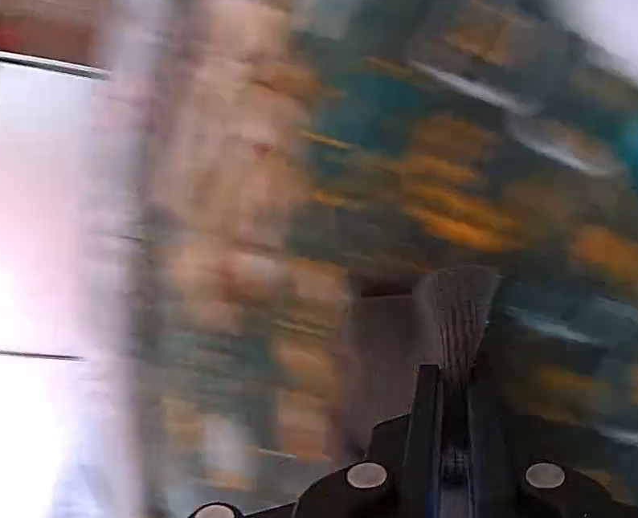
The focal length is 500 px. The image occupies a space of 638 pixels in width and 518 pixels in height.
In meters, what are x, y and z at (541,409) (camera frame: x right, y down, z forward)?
(0.059, 0.042, 0.120)

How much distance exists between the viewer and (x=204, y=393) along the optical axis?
383 millimetres

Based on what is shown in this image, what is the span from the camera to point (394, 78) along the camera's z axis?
0.186 metres

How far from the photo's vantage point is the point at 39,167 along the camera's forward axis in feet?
5.145

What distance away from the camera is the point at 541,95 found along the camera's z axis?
0.125m

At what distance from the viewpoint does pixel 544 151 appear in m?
0.124

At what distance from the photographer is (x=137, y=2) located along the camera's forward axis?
655 millimetres

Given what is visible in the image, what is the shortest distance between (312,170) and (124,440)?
0.568m

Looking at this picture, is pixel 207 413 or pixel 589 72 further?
pixel 207 413

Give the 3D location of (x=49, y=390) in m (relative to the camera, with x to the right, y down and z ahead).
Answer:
(-1.030, 0.471, 1.599)

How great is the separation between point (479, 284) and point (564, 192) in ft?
0.119

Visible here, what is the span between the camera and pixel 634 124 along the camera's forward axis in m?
0.100

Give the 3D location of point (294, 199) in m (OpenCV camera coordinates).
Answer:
(-0.013, -0.030, 0.253)

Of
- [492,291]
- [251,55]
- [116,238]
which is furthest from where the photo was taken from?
[116,238]

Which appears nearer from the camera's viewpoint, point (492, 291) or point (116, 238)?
point (492, 291)

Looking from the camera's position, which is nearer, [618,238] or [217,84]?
[618,238]

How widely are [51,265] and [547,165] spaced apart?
1823 mm

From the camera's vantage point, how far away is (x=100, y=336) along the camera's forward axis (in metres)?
0.659

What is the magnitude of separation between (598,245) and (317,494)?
8.9cm

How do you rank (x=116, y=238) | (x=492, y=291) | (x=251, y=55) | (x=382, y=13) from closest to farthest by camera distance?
(x=492, y=291), (x=382, y=13), (x=251, y=55), (x=116, y=238)

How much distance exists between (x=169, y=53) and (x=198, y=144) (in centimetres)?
27.2

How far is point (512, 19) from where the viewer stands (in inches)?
5.32

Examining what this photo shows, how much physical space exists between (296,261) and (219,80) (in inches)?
9.47
